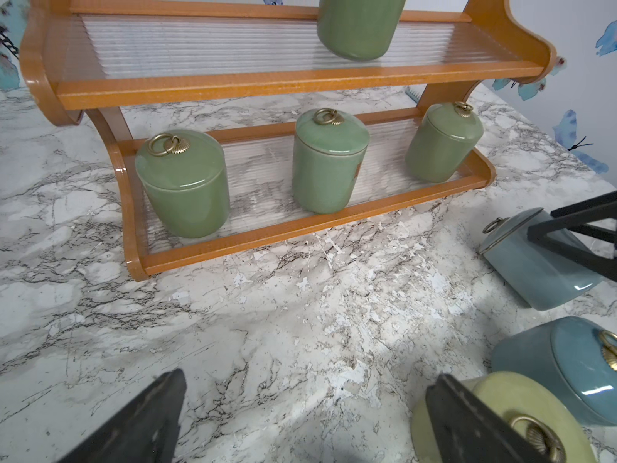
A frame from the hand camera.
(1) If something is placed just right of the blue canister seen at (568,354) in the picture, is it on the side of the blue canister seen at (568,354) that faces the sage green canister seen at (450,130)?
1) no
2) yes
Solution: 1) no
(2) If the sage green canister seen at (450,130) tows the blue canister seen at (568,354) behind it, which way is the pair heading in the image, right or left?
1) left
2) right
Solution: 1) left
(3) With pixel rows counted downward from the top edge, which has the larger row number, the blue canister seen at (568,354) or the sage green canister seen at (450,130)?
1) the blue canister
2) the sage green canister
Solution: 1) the blue canister
